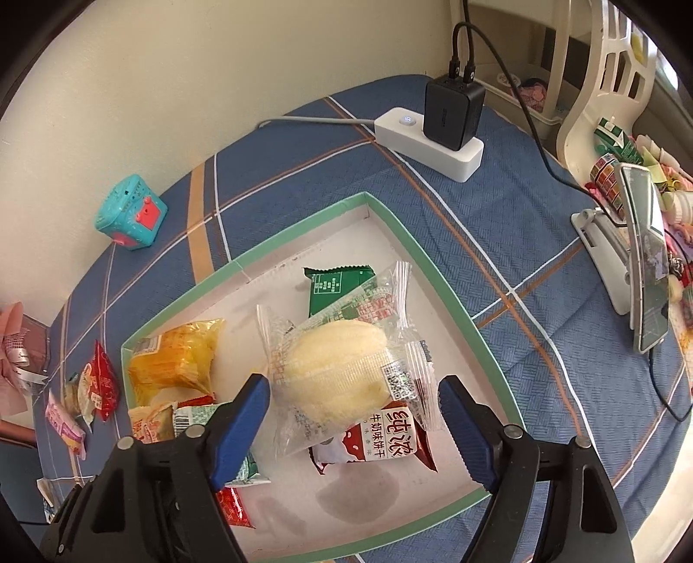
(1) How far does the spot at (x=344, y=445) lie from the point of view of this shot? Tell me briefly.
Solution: The spot at (x=344, y=445) sits about 14.1 cm away.
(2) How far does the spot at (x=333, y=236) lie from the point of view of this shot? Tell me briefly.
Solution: The spot at (x=333, y=236) sits about 22.1 cm away.
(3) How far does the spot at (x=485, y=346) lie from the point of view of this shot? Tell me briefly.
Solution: The spot at (x=485, y=346) sits about 14.3 cm away.
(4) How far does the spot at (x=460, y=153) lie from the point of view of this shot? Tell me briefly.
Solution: The spot at (x=460, y=153) sits about 20.2 cm away.
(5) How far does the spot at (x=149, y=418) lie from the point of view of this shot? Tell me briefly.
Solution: The spot at (x=149, y=418) sits about 14.6 cm away.
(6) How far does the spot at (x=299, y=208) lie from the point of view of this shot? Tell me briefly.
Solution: The spot at (x=299, y=208) sits about 24.0 cm away.
